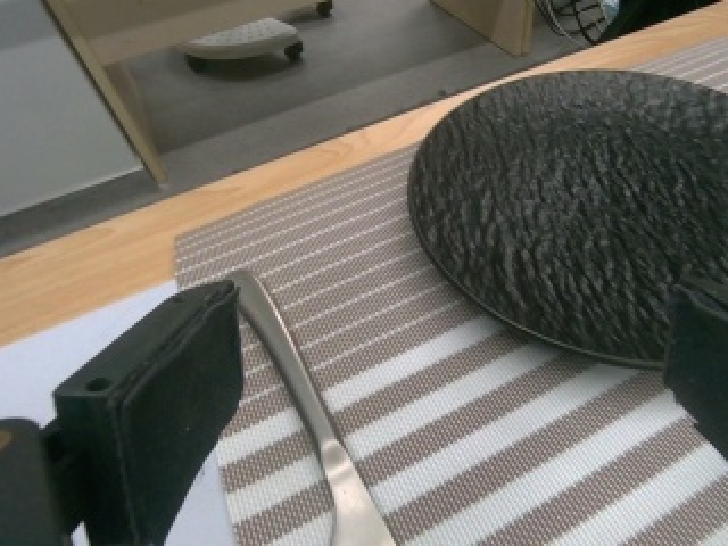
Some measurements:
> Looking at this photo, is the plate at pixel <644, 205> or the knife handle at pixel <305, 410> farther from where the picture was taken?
the plate
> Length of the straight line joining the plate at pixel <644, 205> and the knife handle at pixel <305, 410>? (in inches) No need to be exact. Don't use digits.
eight inches
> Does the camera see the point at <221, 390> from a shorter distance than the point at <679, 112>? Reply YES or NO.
YES
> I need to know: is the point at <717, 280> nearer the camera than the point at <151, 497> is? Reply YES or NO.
NO
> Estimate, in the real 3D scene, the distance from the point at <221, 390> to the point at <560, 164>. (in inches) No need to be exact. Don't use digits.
nine inches
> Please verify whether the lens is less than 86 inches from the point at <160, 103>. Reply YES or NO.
YES
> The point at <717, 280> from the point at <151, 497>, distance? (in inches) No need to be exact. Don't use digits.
nine inches
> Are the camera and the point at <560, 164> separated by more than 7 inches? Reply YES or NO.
YES
